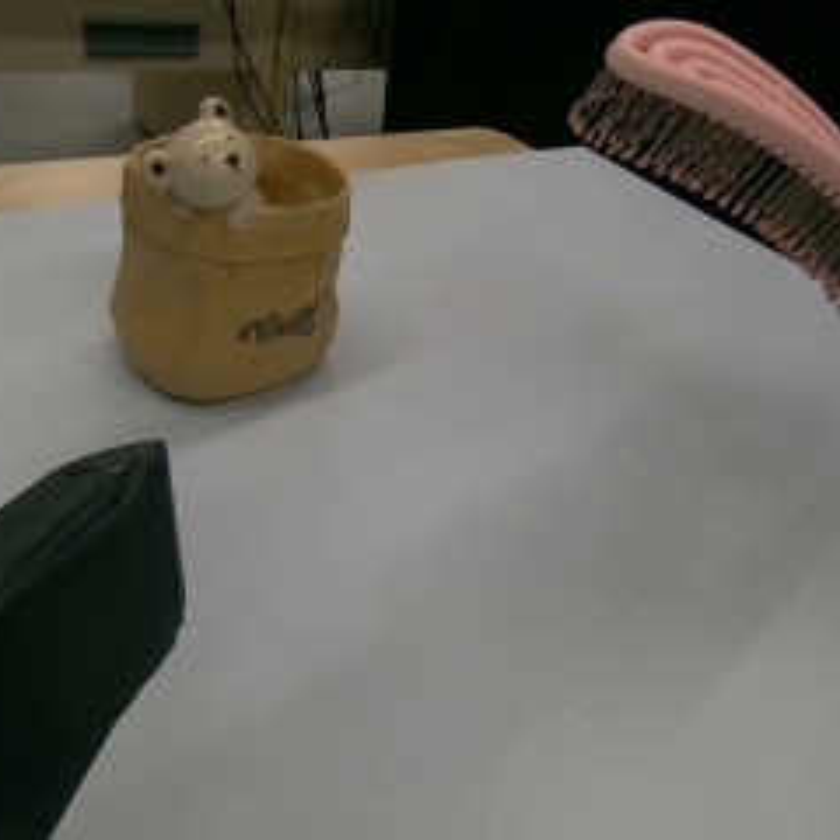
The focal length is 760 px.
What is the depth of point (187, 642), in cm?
20.7
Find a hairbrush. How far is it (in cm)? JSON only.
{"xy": [691, 113], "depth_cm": 21.4}
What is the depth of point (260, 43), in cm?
152.0
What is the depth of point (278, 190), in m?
0.304
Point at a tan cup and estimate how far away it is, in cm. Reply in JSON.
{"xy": [225, 292], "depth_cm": 25.5}
